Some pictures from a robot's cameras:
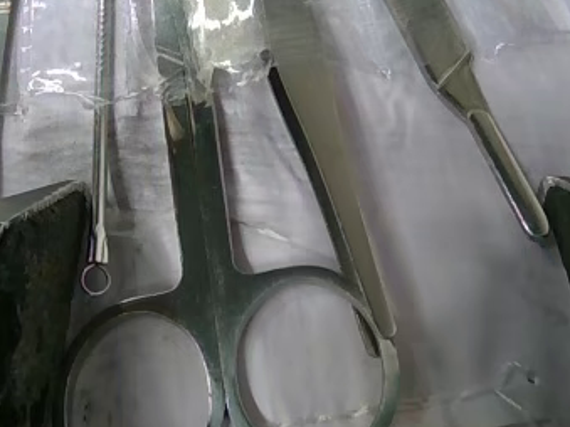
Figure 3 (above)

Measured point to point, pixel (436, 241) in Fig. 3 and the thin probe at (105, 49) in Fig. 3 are 66 millimeters apart.
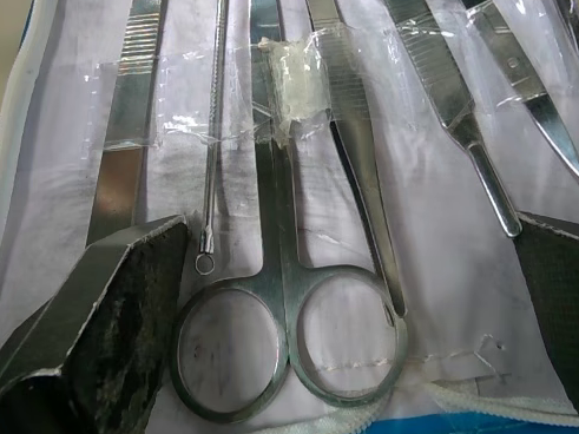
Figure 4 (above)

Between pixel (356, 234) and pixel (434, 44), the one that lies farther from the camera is pixel (434, 44).
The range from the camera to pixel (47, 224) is 104 millimeters.
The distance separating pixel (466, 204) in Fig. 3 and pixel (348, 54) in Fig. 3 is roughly 33 millimeters.
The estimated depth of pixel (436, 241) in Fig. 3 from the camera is 102 millimeters.
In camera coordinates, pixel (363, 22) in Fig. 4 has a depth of 129 millimeters.
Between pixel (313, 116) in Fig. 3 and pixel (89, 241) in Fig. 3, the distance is 41 millimeters.
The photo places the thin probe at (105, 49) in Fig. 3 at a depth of 116 millimeters.
